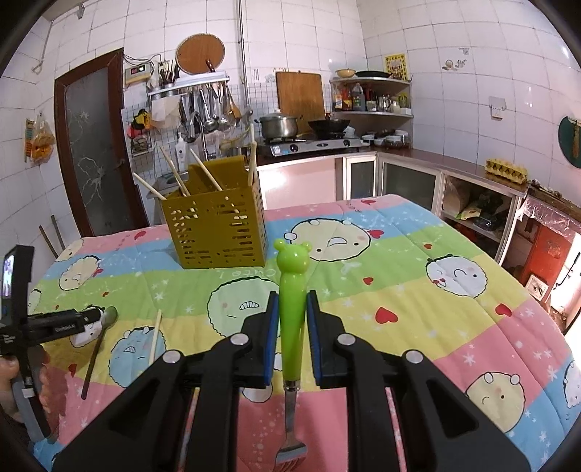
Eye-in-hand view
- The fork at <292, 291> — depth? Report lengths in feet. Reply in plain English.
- The distance between the lens and the fork at <292, 291> is 0.4 ft.
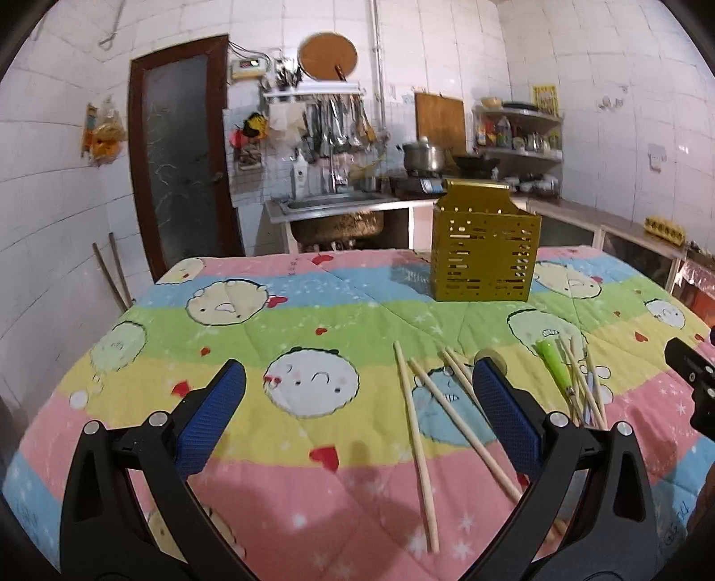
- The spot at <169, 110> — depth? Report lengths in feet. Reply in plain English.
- The distance between the lens and the spot at <169, 110> is 3.6 ft.
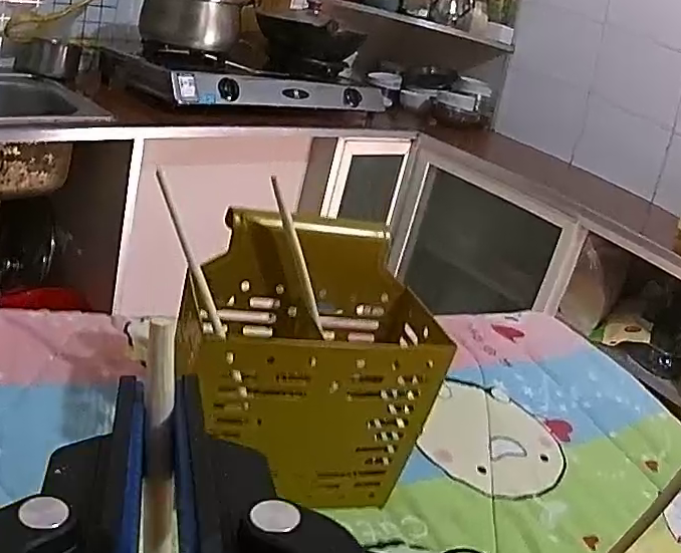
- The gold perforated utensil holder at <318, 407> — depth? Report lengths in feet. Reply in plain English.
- The distance between the lens and the gold perforated utensil holder at <318, 407> is 1.1 ft.
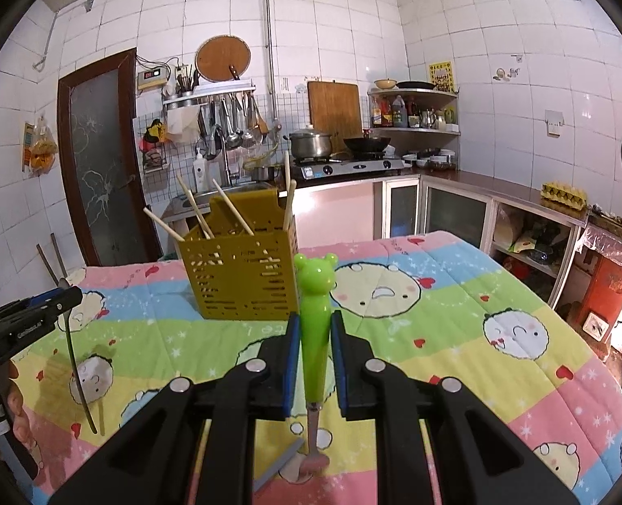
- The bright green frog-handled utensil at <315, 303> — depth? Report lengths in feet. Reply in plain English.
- The distance between the lens and the bright green frog-handled utensil at <315, 303> is 0.4 ft.
